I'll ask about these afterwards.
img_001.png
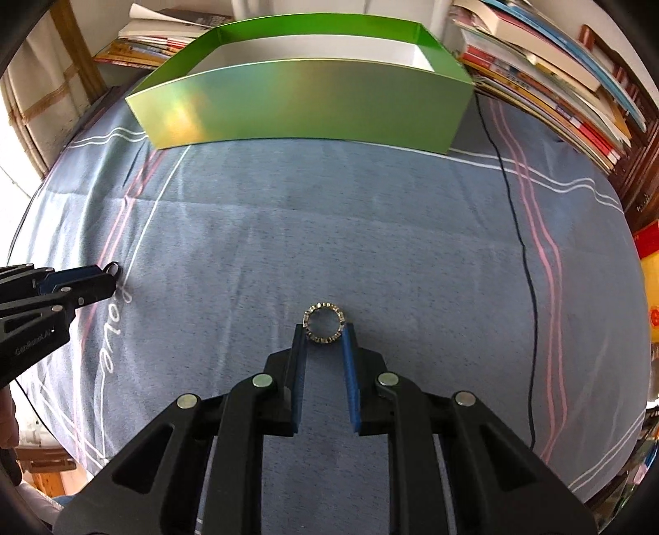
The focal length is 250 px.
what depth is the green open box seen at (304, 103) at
The camera is 15.2 centimeters from the green open box seen at (304, 103).
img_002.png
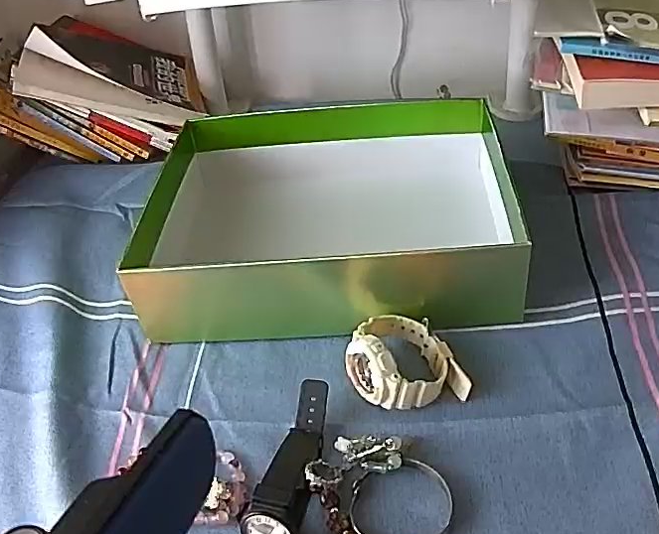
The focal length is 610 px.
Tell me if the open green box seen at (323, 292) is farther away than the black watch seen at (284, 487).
yes
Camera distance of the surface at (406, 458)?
Around 34.7 centimeters.
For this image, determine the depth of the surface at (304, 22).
The depth is 67.0 centimeters.
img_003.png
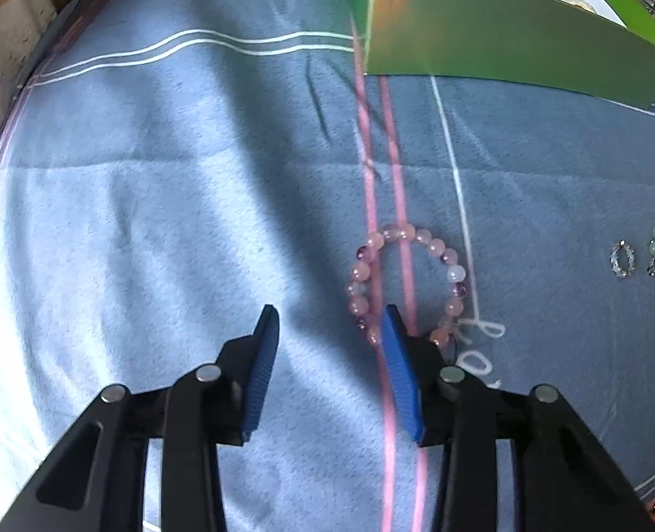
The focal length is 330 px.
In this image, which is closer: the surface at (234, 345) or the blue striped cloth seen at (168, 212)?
The surface at (234, 345) sits closer.
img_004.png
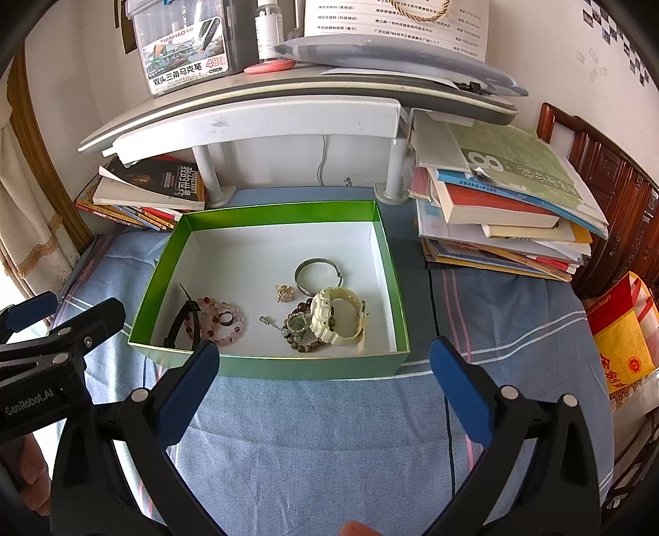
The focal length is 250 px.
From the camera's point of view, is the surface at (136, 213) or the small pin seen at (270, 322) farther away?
the surface at (136, 213)
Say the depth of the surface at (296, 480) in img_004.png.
The surface at (296, 480) in img_004.png sits about 17.5 centimeters away.
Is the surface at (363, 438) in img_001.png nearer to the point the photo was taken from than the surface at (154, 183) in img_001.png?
yes
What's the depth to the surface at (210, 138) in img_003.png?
Maybe 15.5 centimeters.
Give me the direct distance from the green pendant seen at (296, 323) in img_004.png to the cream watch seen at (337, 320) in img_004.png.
Roughly 4.8 centimeters.
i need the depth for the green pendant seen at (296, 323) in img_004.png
That's 27.8 centimeters.
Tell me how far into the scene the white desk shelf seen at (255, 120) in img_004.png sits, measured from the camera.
Roughly 14.5 centimeters from the viewpoint.
